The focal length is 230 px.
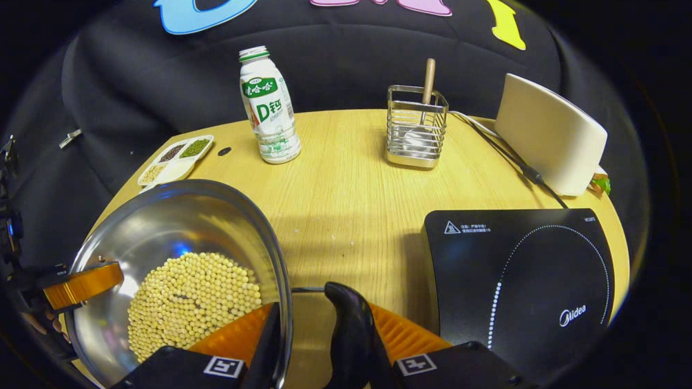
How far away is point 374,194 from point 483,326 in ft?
0.641

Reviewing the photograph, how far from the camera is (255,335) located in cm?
8.0

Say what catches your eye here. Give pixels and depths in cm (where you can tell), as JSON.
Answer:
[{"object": "steel pot", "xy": [178, 222], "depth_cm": 17.7}, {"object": "black induction cooktop", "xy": [522, 280]}, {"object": "white drink bottle", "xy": [268, 105], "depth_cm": 25.0}, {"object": "white box", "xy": [550, 136]}, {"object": "wire holder", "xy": [417, 129]}]

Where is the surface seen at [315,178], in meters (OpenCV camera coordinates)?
(-0.039, -0.024, 0.287)

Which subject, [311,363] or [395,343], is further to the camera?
[311,363]

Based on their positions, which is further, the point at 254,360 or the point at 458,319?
the point at 458,319

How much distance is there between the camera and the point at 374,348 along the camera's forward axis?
0.075m

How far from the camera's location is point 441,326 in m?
0.105

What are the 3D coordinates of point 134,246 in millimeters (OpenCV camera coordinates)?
(-231, 61, 153)

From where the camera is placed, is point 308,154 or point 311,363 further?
point 308,154

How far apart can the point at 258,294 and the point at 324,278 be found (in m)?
0.060

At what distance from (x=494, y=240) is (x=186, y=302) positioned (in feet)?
0.905

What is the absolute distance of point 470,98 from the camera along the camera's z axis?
0.533 metres

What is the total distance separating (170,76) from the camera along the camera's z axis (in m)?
0.367

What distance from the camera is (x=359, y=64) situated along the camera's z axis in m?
0.467

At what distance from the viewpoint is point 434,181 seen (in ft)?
0.892

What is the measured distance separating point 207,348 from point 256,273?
4.28 inches

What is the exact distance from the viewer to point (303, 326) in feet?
0.491
